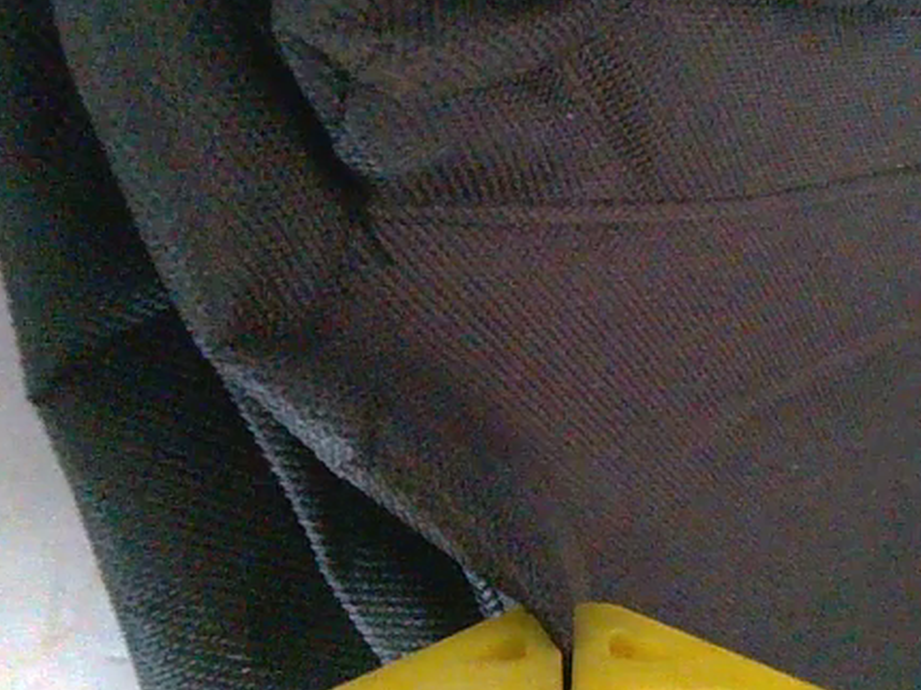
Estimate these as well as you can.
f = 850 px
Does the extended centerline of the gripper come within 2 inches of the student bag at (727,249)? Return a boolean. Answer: True
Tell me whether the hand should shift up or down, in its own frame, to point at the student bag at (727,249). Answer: Up
